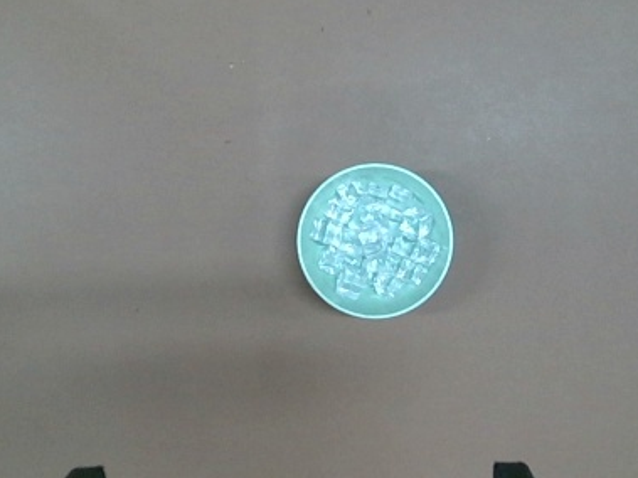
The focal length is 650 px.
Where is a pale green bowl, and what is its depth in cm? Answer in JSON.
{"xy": [367, 307], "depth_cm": 58.7}
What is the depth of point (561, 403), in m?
0.620
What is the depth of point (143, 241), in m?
0.628
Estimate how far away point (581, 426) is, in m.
0.621
